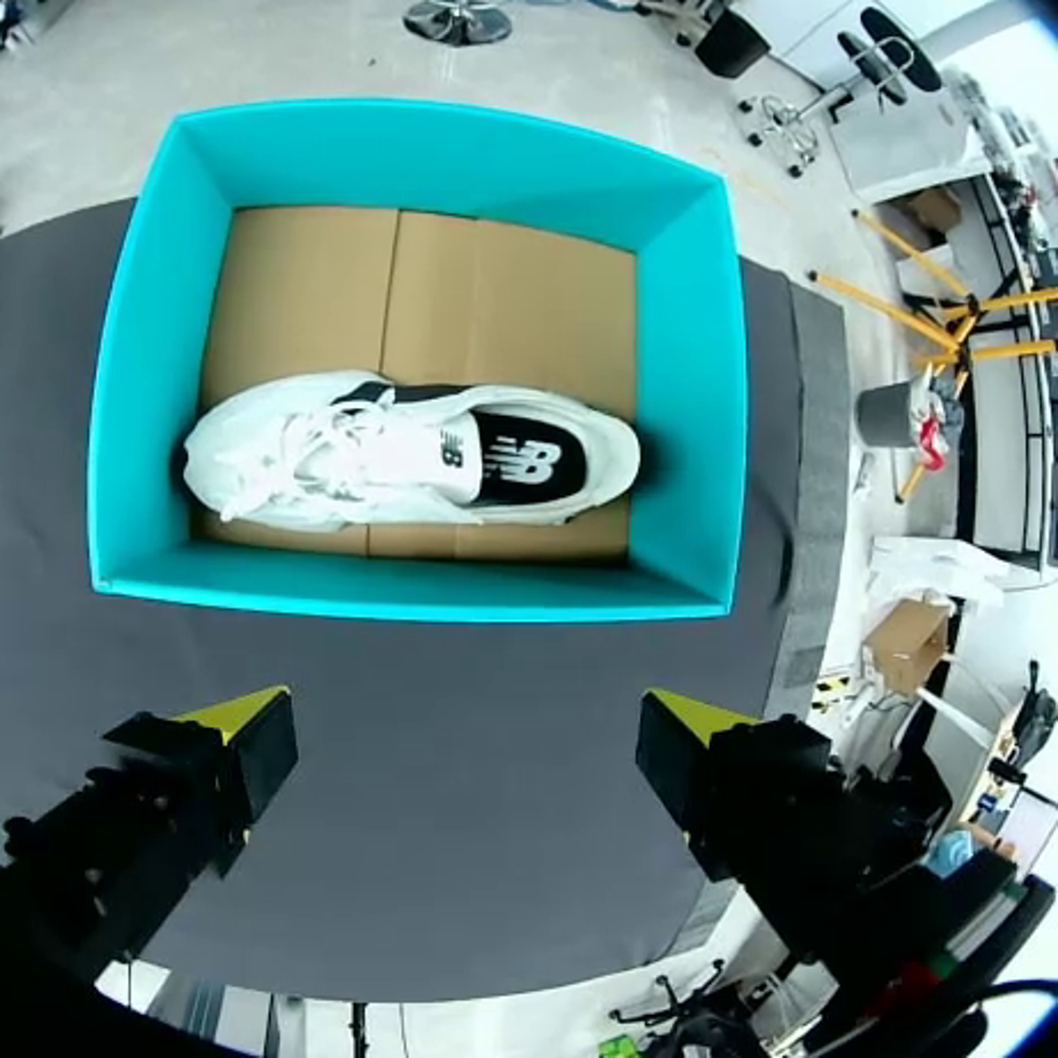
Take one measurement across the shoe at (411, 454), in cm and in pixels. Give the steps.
True size ~ 7.9 cm
Edge pixels: (411, 386), (411, 522)
Apparent size = 522 - 386 = 136 px
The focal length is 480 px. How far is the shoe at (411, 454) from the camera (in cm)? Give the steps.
Distance from the camera = focal length * true size / apparent size = 480 * 7.9 / 136 = 27.9 cm
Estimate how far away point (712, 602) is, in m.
0.26
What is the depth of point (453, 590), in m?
0.27
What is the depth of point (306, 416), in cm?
26.6
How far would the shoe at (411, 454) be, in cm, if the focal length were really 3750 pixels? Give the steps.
Distance from the camera = focal length * true size / apparent size = 3750 * 7.9 / 136 = 217.8 cm
